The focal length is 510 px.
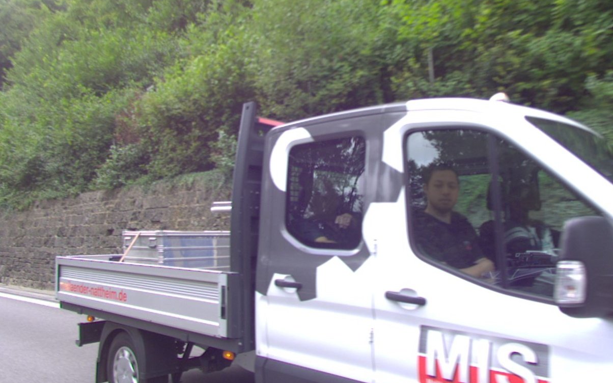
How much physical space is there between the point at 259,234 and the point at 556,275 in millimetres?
1889

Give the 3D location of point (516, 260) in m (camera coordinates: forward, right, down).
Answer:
(2.59, 1.11, 0.35)

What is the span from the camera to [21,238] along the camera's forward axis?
712 inches

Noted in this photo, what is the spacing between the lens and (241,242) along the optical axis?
3349 mm

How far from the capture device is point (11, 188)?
808 inches

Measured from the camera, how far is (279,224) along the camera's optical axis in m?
3.04

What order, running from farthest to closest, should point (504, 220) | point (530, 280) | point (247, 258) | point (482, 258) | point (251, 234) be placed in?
point (504, 220), point (251, 234), point (247, 258), point (482, 258), point (530, 280)

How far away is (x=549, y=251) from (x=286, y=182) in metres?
1.94

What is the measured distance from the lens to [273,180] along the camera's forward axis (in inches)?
125

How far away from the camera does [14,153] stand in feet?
66.3

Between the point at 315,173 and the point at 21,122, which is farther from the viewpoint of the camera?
the point at 21,122

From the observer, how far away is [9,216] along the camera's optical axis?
19.6 meters

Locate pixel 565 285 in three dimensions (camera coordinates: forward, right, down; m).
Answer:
(2.30, 1.23, 0.43)

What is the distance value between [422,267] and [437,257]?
10 centimetres

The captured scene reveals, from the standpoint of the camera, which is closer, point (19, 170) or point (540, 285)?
point (540, 285)

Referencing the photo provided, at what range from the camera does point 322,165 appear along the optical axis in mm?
2966

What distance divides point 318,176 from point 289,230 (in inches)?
15.4

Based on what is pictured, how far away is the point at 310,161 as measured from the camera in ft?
9.97

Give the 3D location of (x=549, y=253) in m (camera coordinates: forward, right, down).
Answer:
(3.20, 1.59, 0.39)

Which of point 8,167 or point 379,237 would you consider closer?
point 379,237

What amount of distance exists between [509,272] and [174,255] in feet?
7.98

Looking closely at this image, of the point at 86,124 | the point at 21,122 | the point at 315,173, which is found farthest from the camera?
the point at 21,122

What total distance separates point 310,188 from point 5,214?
20.4 metres
